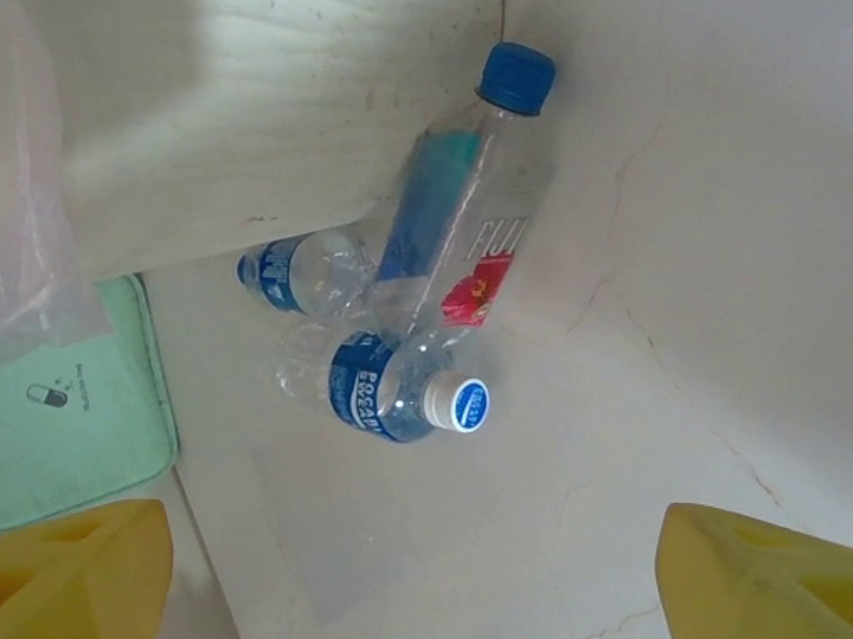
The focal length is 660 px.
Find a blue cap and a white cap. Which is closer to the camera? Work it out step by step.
Blue cap: at (519, 74), depth: about 28.0 cm
White cap: at (455, 397), depth: about 34.1 cm
Compare the depths: 28.0 < 34.1
Closer: blue cap
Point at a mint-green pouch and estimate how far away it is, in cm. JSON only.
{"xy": [41, 436], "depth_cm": 68.6}
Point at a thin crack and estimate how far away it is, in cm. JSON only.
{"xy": [616, 629], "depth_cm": 34.5}
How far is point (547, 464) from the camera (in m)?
0.359
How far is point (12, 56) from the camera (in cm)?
16.9
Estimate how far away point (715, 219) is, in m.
0.267
